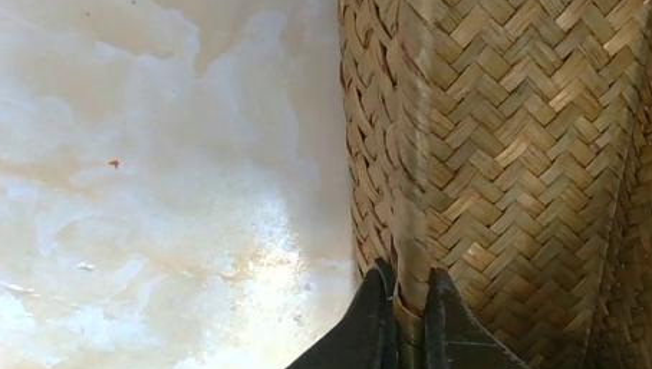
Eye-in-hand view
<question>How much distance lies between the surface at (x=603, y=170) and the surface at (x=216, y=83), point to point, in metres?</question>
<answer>0.112 m</answer>
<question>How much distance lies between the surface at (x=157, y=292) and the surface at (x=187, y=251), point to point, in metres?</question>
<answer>0.014 m</answer>
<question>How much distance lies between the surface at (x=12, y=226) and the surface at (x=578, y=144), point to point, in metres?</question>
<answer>0.144 m</answer>
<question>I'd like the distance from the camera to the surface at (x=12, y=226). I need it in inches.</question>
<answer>5.8 in</answer>
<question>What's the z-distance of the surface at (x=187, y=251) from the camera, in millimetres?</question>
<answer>161 mm</answer>
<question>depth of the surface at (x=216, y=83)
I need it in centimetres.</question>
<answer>14.4 cm</answer>
